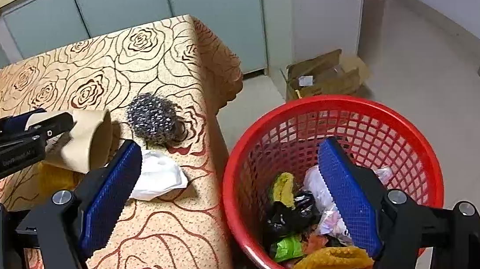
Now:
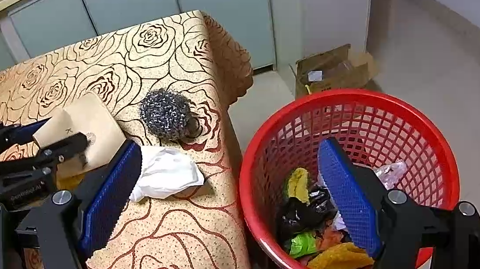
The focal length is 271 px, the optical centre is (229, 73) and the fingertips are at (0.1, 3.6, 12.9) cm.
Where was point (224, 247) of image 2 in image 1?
[207, 249]
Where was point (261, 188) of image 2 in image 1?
[246, 191]
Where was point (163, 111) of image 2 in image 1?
[149, 114]
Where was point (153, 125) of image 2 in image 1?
[140, 128]
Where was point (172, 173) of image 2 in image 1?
[157, 176]
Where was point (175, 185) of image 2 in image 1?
[159, 187]
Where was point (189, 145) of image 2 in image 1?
[175, 148]
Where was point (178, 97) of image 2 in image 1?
[164, 101]
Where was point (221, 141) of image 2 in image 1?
[206, 145]
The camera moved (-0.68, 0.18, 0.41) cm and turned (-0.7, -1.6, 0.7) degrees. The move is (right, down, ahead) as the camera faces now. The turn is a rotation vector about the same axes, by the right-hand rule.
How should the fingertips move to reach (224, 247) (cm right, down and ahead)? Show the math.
Same point in image 1: (207, 249)
Lens distortion: too large to triangulate
Depth by eye ≈ 17.0 cm
Right of the camera ≈ -0.4 cm
Down from the camera ≈ 12.8 cm
Offset = (right, down, depth) − fingertips = (-0.4, 12.8, 17.0) − (0.1, 3.6, 12.9) = (-0.5, 9.2, 4.1) cm
Is that point where the fingertips would close? no
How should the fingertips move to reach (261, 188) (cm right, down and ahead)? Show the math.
Same point in image 1: (246, 191)
Lens distortion: small
Without the rotation = (246, 191) rotated by (0.7, 1.6, -0.7) degrees = (255, 187)
Shift in x = 255 − 261 = -6 px, too small to triangulate
Depth by eye ≈ 24.5 cm
Right of the camera ≈ 3.1 cm
Down from the camera ≈ 11.1 cm
Offset = (right, down, depth) − fingertips = (3.1, 11.1, 24.5) − (0.1, 3.6, 12.9) = (3.0, 7.5, 11.6) cm
Is that point where the fingertips would close? no
